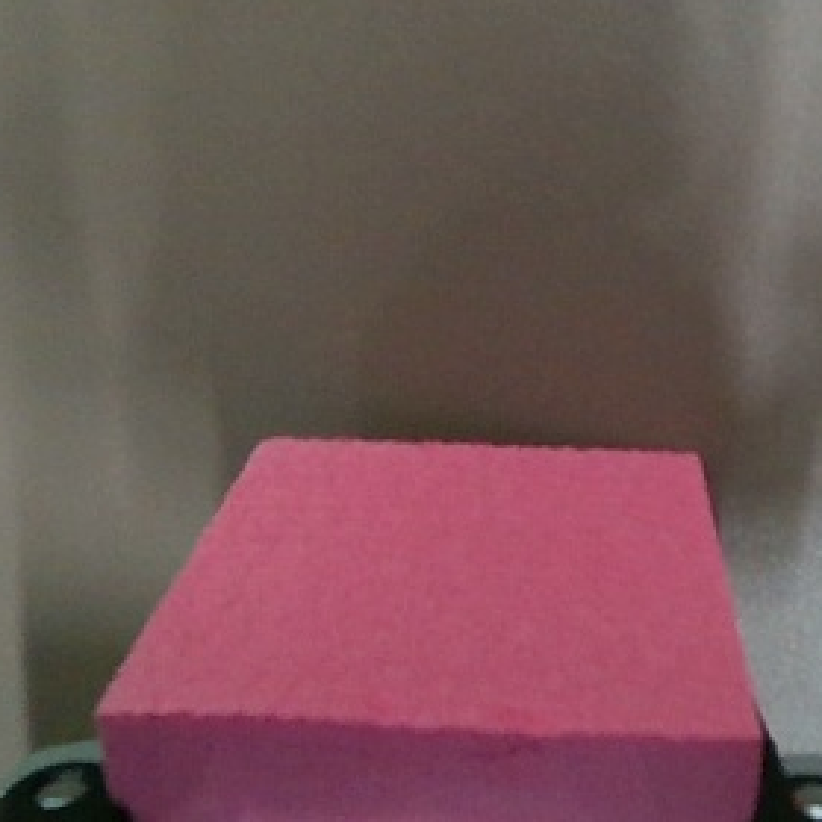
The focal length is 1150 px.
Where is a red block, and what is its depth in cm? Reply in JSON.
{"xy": [431, 735], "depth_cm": 10.3}
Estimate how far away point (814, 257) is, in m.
0.14
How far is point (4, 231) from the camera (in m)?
0.16
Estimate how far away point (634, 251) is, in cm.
14.8
